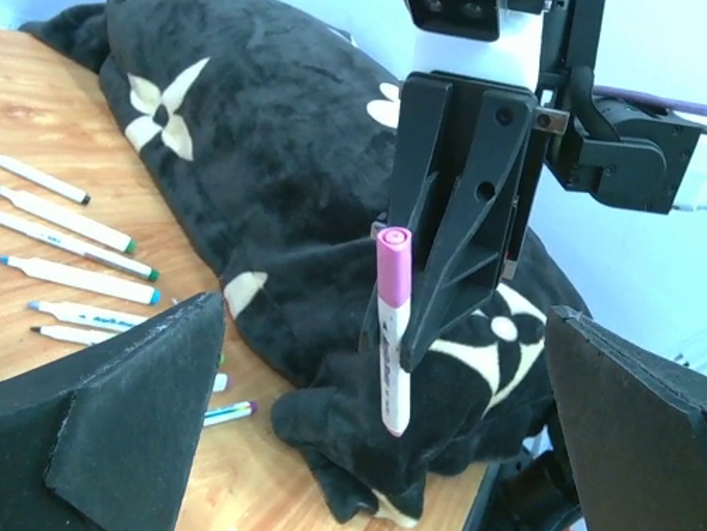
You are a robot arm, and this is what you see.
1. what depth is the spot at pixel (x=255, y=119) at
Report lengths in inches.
20.2 inches
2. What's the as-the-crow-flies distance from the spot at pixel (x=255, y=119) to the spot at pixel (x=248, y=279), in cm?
15.1 centimetres
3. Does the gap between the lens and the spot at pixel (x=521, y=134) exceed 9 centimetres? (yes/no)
Yes
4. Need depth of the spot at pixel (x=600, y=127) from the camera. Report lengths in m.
0.309 metres
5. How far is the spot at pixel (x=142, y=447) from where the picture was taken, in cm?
10.6 centimetres
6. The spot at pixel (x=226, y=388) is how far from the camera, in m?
0.433 metres
